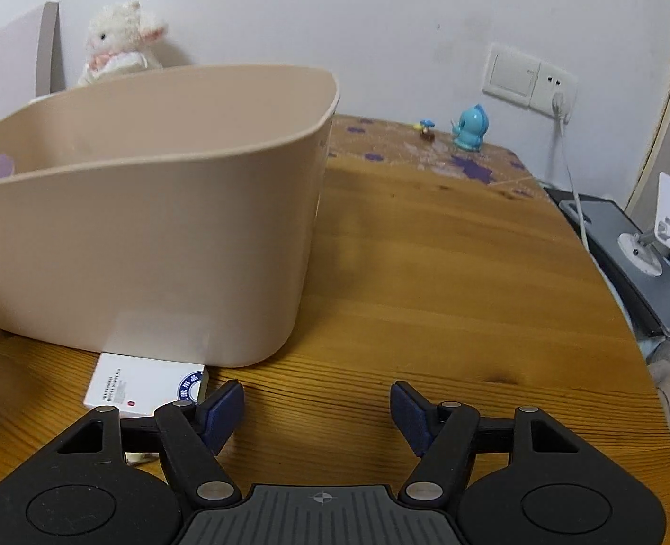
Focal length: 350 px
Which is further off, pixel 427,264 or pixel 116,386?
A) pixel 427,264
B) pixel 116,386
A

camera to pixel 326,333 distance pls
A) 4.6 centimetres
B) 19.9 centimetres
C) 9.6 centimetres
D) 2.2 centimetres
B

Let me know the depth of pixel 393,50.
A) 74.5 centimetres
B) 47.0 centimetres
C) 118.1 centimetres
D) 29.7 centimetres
B

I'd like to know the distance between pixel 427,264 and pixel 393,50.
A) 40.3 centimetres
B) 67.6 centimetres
A

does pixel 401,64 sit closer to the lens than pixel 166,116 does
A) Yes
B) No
B

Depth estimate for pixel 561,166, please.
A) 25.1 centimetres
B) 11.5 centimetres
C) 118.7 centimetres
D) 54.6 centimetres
D

